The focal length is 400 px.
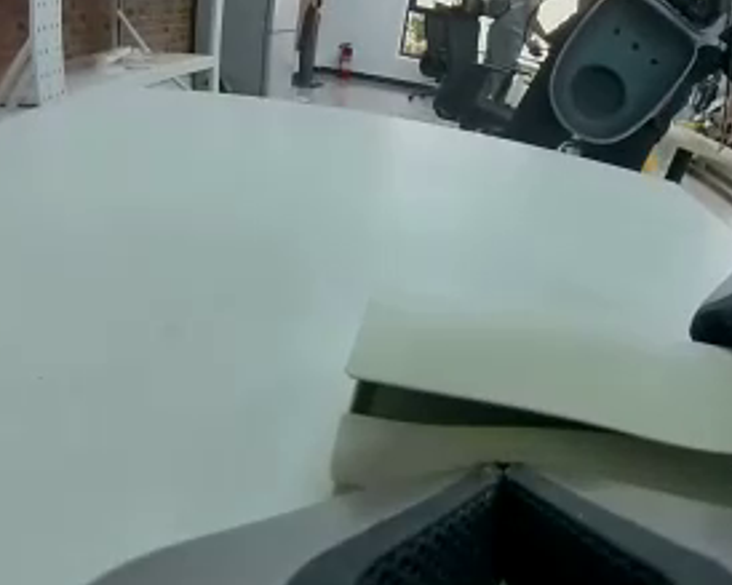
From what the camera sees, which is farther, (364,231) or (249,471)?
(364,231)

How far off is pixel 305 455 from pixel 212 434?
3.2 cm

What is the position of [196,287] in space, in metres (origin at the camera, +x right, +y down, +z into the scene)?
(-0.080, -0.002, 0.196)

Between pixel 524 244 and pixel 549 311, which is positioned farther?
pixel 524 244

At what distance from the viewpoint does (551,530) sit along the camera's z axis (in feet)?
0.255

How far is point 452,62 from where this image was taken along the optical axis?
2246mm

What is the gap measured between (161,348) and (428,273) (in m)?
0.132

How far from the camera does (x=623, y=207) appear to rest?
0.340 meters

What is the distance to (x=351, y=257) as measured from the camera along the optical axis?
226 millimetres

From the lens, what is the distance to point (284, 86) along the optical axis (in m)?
2.929

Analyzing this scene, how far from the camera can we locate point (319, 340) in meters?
0.174

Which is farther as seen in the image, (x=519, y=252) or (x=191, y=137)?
(x=191, y=137)

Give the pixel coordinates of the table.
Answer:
(38, 316)

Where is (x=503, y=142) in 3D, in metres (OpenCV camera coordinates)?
(0.159, -0.184, 0.449)

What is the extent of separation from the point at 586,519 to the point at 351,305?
14.0cm

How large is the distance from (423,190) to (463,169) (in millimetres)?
72

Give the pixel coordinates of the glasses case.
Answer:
(546,375)

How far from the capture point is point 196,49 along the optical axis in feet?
8.413

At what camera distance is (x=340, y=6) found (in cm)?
433.8
